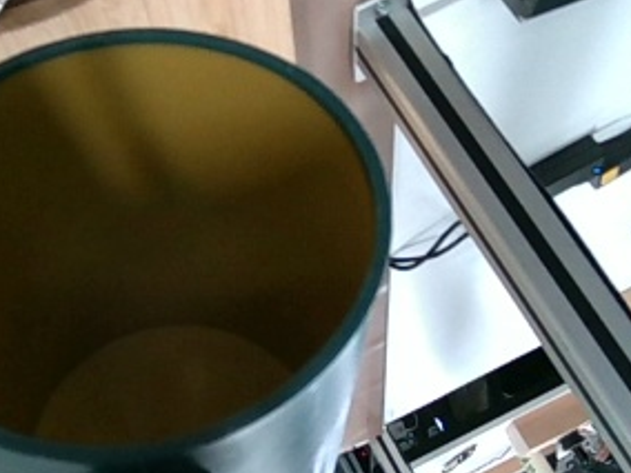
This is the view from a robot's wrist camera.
[request] Which is closer: the surface at [443, 374], the surface at [318, 445]? Reply in plain English.
[reply] From the camera's viewpoint, the closer of the surface at [443, 374] and the surface at [318, 445] is the surface at [318, 445].
[request] Camera-to-surface at [625, 454] range? Measure in inches. Reply in plain English.
[reply] Looking through the camera, the surface at [625, 454] is about 18.9 inches away.
[request] Straight-line distance, the surface at [107, 378] to the surface at [443, 374]? Measure in inches. Reply in plain English.
[reply] From the surface at [107, 378] to the surface at [443, 374] it is 56.6 inches.
[request] Given 17 inches, is the surface at [123, 389] nearer the camera than that?
[reply] yes
[request] For the log: distance between the surface at [605, 323] and the surface at [625, 454]? Measure in inches. Reply in plain English.
[reply] From the surface at [605, 323] to the surface at [625, 454] it is 2.9 inches.
[request] Of the surface at [107, 378] and the surface at [605, 323], which lies nearer to the camera? Reply in plain English.
[reply] From the camera's viewpoint, the closer of the surface at [107, 378] and the surface at [605, 323] is the surface at [107, 378].
